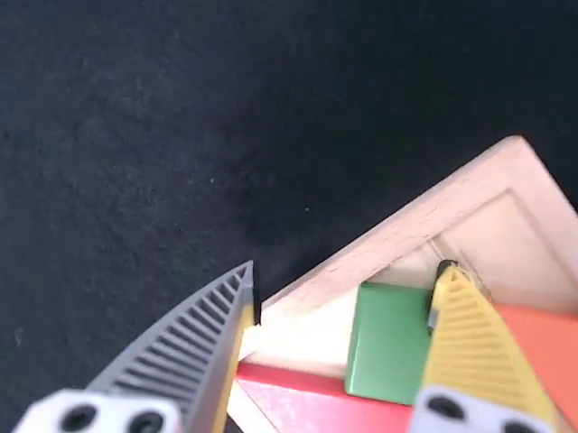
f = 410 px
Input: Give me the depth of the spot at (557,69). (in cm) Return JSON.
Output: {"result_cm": 11.0}
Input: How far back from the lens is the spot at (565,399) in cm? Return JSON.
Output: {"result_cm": 11.7}
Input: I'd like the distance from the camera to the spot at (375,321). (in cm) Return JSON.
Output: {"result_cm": 12.0}
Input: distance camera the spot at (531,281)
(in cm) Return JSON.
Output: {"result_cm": 11.8}
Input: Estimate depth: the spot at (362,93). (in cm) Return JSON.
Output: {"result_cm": 11.5}
